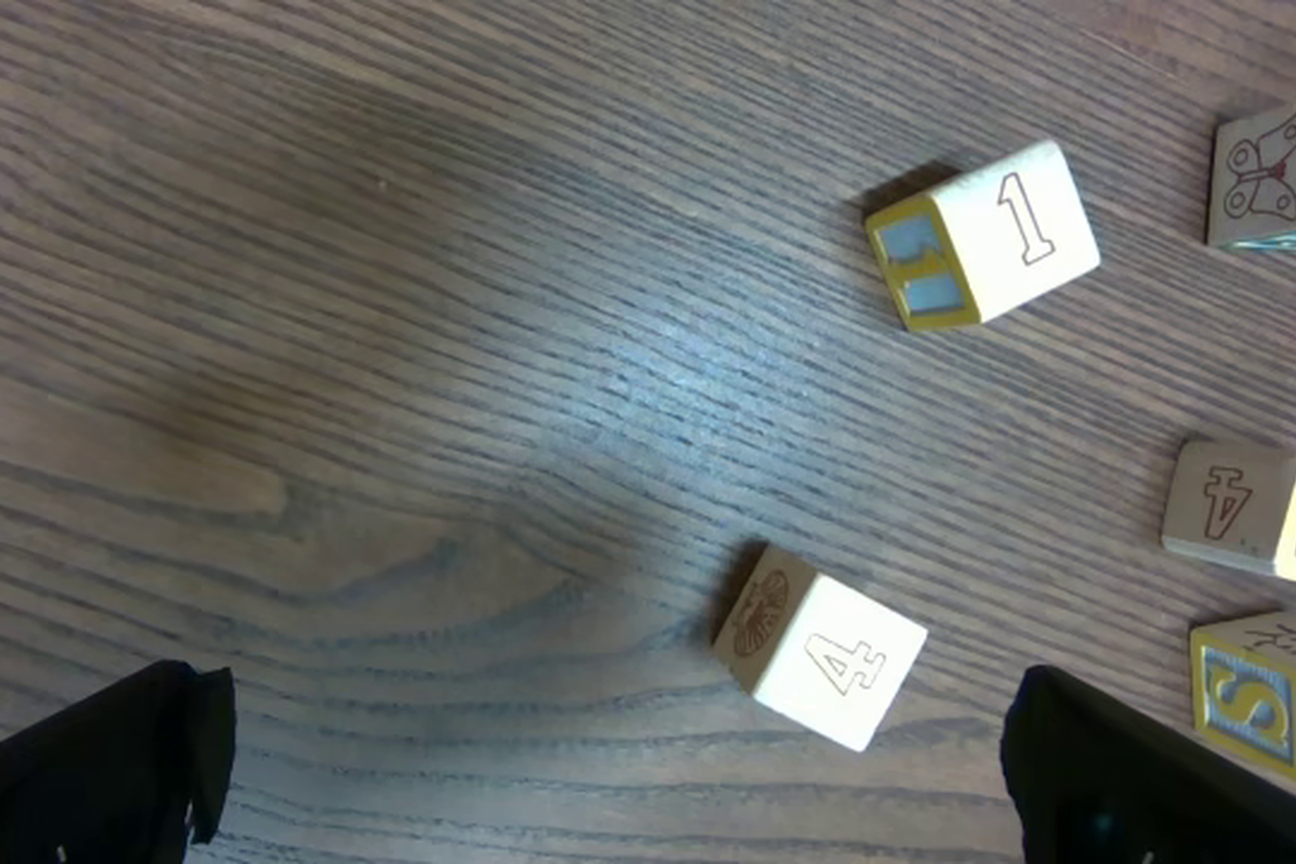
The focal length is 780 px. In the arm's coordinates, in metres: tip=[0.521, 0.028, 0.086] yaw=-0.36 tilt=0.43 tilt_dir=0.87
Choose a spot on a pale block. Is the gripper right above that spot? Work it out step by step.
Pale block: at (817, 649)
Going straight down, the gripper lands at: (527, 560)
Offset right in the image ~ 0.059 m
Offset up in the image ~ -0.014 m
Image right, in the arm's axes = (cos(yaw), sin(yaw)) = (cos(-0.36), sin(-0.36)) = (0.936, -0.352)
Image up, in the arm's axes = (-sin(yaw), cos(yaw)) = (0.352, 0.936)
Move = offset right * image right + offset up * image up = 0.059 * (0.936, -0.352) + (-0.014) * (0.352, 0.936) = (0.050, -0.034) m
New position = tip + move = (0.521, 0.028) + (0.050, -0.034) = (0.571, -0.006) m
Length of the move = sqrt(0.050**2 + (-0.034)**2) = 0.060 m
Lined up (within 0.02 m)? 0.060 >= 0.02, so no
